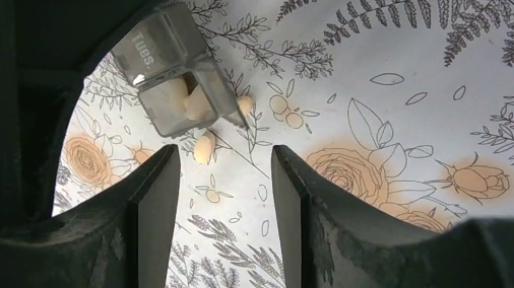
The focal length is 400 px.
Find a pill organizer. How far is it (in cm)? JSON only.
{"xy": [164, 57], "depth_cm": 17.6}
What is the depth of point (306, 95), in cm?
17.9
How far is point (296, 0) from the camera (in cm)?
16.3
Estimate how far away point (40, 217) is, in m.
0.093
